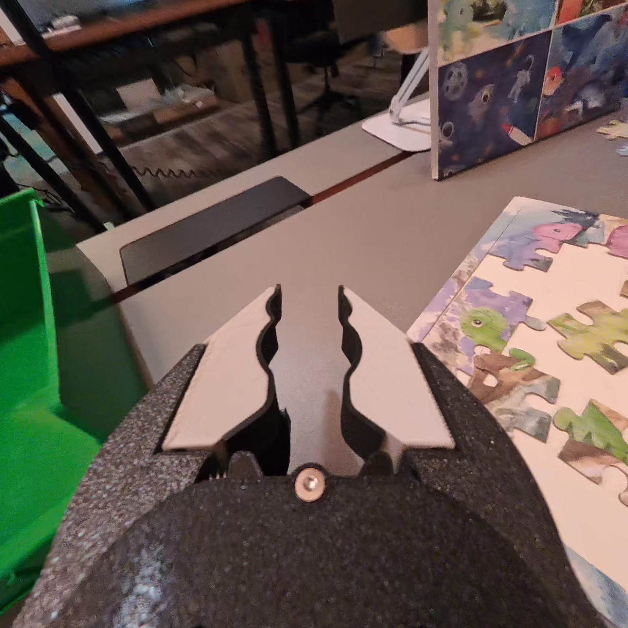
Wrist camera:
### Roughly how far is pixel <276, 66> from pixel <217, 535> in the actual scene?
around 2172 mm

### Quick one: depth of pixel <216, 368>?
around 83 mm

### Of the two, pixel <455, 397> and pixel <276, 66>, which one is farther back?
pixel <276, 66>

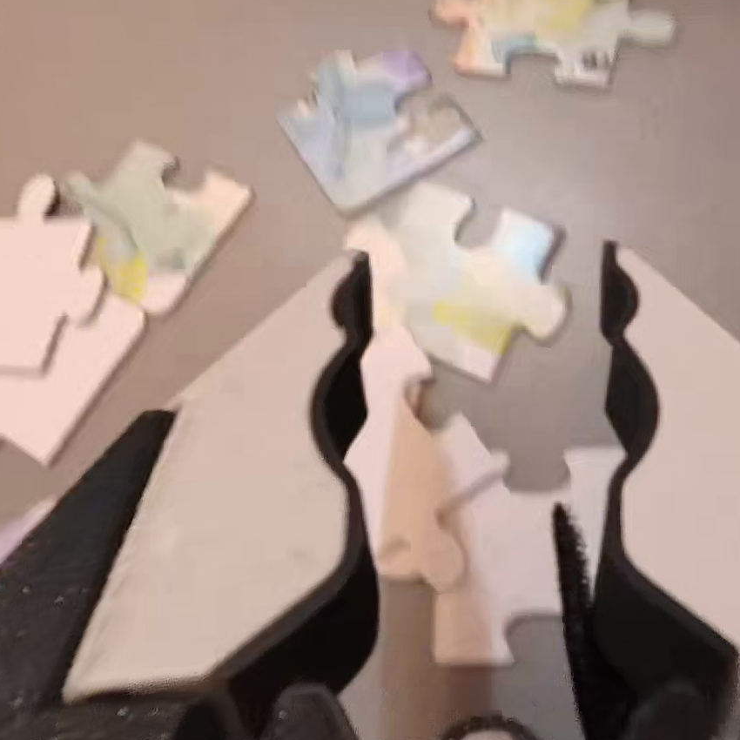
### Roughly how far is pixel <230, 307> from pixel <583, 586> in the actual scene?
around 119 mm

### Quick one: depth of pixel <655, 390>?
around 90 mm

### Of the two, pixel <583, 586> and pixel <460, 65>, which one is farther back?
pixel <460, 65>

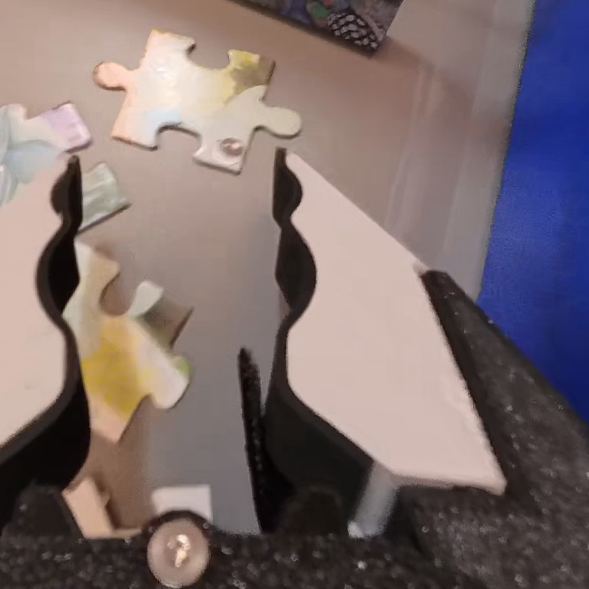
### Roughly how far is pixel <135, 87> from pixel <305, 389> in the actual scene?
around 143 mm

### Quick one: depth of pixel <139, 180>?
around 173 mm

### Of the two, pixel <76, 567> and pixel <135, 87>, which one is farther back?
pixel <135, 87>

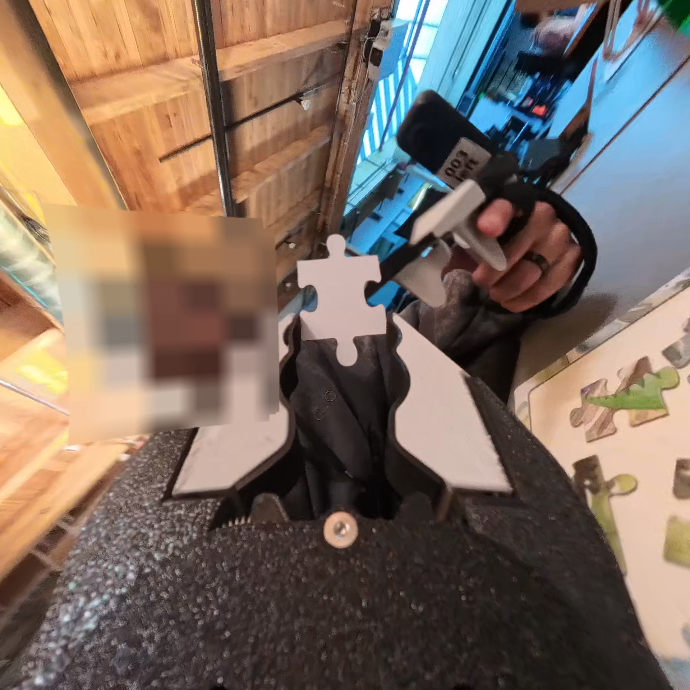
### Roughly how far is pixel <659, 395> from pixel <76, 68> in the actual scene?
around 3270 mm

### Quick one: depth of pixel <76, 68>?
around 1947 mm

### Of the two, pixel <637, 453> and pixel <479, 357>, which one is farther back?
pixel <479, 357>

